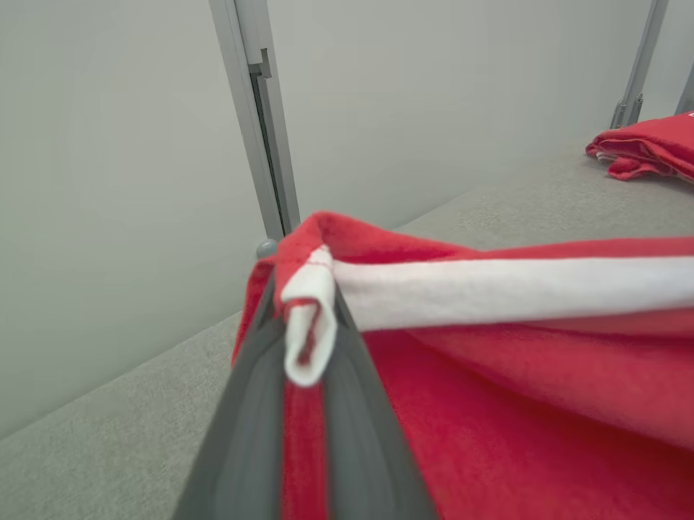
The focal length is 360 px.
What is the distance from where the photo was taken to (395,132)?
607mm

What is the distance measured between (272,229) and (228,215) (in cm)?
8.2

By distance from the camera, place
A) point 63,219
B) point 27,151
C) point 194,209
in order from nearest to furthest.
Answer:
point 27,151 < point 63,219 < point 194,209

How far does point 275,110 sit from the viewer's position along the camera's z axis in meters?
0.469

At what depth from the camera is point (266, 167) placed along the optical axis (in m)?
0.503

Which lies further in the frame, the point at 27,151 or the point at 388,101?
the point at 388,101

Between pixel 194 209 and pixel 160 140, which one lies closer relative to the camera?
pixel 160 140

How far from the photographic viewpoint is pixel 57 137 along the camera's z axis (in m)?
0.334

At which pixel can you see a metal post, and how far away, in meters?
(256, 123), 0.463 meters

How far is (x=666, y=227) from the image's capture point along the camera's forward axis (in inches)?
11.32

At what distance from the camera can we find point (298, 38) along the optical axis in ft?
1.437

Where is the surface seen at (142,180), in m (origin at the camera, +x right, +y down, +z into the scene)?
(-0.250, -0.097, 0.404)

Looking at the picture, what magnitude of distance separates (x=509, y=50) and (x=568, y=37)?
19.6cm

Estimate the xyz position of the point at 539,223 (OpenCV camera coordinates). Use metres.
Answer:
(0.162, -0.031, 0.315)

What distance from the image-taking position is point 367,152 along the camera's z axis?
59.3cm

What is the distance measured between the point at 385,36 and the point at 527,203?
33.5cm

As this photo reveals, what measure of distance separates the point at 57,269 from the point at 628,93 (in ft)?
4.445

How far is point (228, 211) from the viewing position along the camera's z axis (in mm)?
492
